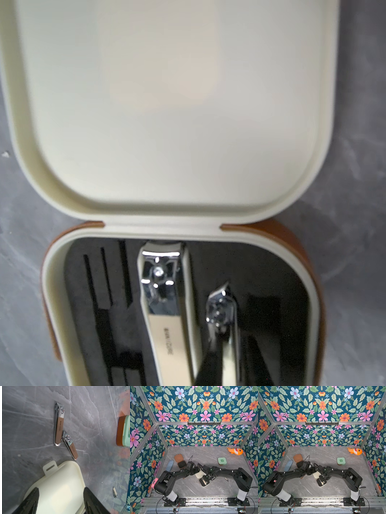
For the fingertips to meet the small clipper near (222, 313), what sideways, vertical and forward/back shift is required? right by 0.1 centimetres, up by 1.5 centimetres and forward by 0.5 centimetres
